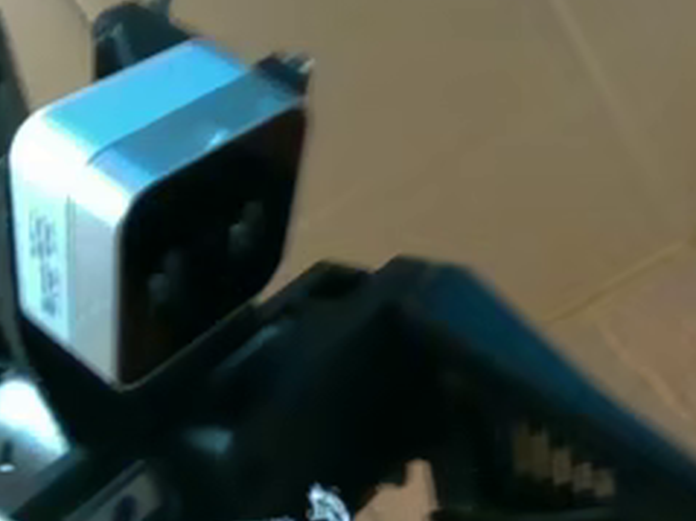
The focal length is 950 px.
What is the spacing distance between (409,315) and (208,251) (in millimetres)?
55

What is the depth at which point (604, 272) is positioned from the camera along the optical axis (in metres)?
0.96

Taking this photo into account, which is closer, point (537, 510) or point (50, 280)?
point (50, 280)

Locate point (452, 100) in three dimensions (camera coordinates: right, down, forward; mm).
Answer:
(100, -154, 919)

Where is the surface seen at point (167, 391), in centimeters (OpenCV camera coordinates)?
(-3.5, 2.6, 18.2)

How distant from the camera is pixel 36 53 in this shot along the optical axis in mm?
896

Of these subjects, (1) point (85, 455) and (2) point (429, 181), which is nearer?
(1) point (85, 455)

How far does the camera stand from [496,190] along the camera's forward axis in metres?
0.94

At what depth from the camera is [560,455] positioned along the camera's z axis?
0.613ft

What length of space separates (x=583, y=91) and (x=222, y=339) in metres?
0.80

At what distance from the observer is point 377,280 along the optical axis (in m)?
0.20

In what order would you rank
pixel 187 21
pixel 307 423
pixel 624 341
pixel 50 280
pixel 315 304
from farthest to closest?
pixel 187 21
pixel 624 341
pixel 315 304
pixel 307 423
pixel 50 280

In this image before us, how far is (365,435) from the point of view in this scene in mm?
195

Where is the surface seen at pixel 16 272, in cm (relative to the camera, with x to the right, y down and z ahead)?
(-5.8, 0.2, 16.2)

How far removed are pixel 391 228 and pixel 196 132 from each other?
0.81 m

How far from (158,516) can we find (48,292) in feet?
0.15

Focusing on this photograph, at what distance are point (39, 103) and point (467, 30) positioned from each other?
41.7 cm

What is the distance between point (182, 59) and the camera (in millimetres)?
147

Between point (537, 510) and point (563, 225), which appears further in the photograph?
point (563, 225)

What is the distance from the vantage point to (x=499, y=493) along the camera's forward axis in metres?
0.20

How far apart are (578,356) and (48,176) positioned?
0.77 m

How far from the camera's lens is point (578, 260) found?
0.96 meters

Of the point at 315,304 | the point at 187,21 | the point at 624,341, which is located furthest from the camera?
the point at 187,21
